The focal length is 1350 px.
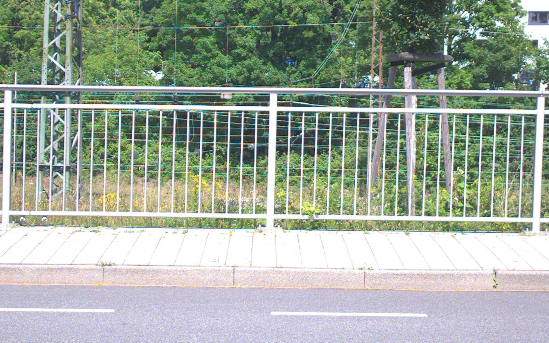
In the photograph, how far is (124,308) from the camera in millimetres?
8515

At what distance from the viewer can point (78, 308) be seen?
8.66 m

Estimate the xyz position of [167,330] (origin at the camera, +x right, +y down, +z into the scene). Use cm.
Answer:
(-62, 92, 788)

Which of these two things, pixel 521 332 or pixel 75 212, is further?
pixel 75 212

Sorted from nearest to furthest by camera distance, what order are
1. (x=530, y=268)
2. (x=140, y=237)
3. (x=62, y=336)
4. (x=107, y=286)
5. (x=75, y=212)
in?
(x=62, y=336) < (x=107, y=286) < (x=530, y=268) < (x=140, y=237) < (x=75, y=212)

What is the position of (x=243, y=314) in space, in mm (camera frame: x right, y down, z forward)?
(-192, 888, 8445)

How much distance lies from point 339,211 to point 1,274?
11.5 ft

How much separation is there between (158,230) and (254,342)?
437cm

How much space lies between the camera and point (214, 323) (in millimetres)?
8228

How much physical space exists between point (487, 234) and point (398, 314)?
3.50 m

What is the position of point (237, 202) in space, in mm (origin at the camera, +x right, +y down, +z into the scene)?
(-354, 302, 13069)

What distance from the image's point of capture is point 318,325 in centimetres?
823

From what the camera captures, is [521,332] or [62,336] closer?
[62,336]

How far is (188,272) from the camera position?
1035cm

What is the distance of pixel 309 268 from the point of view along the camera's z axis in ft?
33.9

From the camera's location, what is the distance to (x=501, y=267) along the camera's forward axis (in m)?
10.3

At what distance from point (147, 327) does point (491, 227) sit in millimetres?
5114

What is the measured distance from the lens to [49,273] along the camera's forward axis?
1037 centimetres

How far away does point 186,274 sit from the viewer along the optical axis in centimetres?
1035

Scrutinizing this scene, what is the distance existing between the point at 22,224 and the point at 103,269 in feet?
6.39

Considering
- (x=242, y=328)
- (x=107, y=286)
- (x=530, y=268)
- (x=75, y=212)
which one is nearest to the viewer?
(x=242, y=328)

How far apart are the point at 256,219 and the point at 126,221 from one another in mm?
1252

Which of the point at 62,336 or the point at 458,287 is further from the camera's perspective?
the point at 458,287
